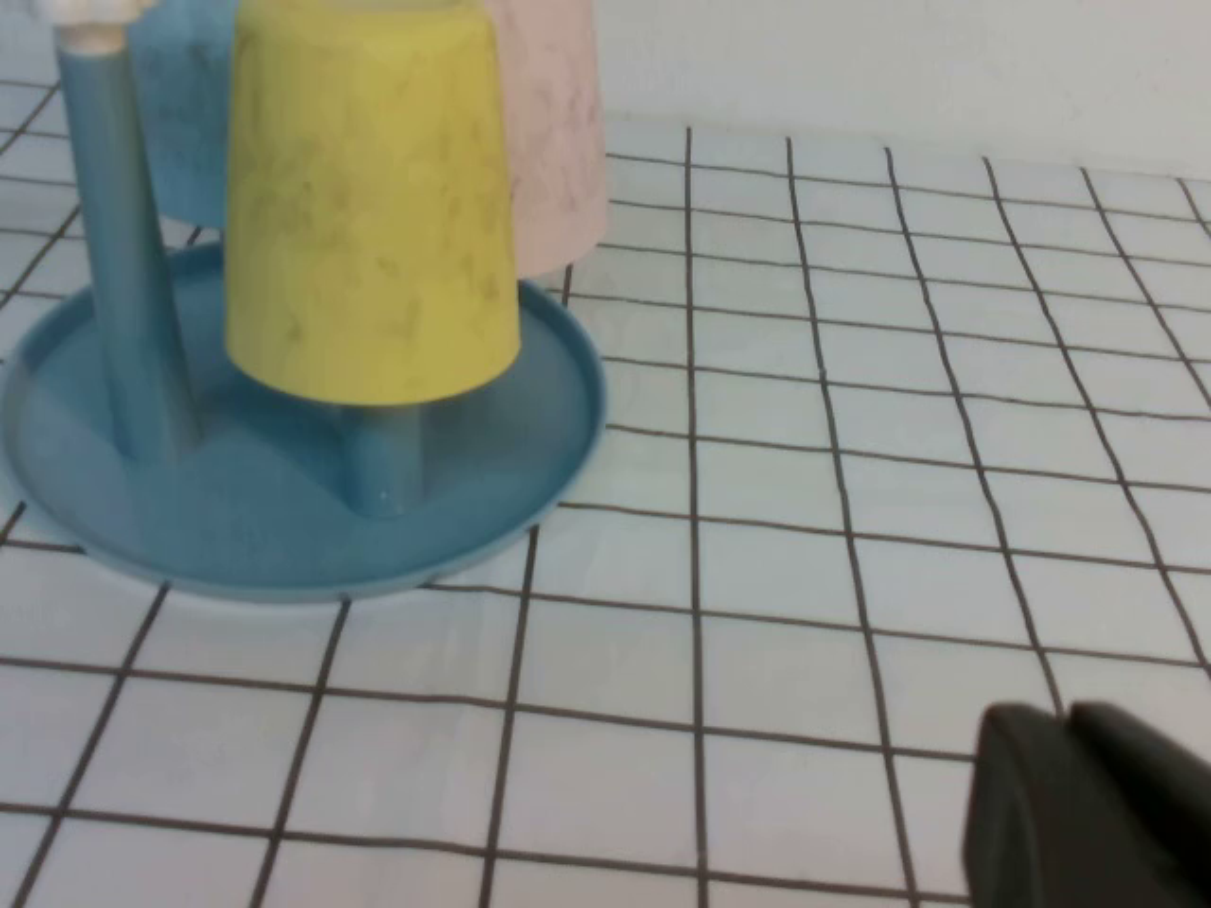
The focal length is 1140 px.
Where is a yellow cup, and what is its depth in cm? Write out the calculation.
Location: (371, 275)
Edge pixels: (229, 202), (508, 202)
Size in pixels = 508 - 229 = 279 px
Physical size ~ 6.5 cm
Distance = focal length * physical size / size in pixels = 1140 * 6.5 / 279 = 26.6 cm
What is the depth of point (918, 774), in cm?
29.3
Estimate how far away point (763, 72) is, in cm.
56.4
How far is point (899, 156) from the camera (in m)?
0.570
